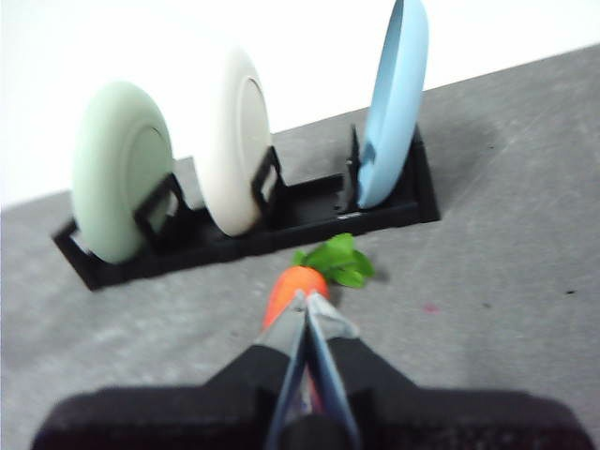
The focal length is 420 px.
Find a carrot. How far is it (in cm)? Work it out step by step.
Pixel: (334, 262)
Edges: (270, 294), (363, 254)
Apparent size = √((363 − 270)² + (294 − 254)²) = 101 px
Physical size ≈ 8.6 cm
Depth = focal length × physical size ÷ apparent size = 420 × 8.6 ÷ 101 = 35.8 cm
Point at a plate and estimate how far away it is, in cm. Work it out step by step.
Pixel: (124, 158)
Edges: (87, 245), (147, 95)
Apparent size = √((147 − 87)² + (245 − 95)²) = 162 px
Physical size ≈ 16.9 cm
Depth = focal length × physical size ÷ apparent size = 420 × 16.9 ÷ 162 = 43.8 cm
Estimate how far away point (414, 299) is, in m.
0.31
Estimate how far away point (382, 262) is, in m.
0.36
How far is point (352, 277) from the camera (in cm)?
35.7
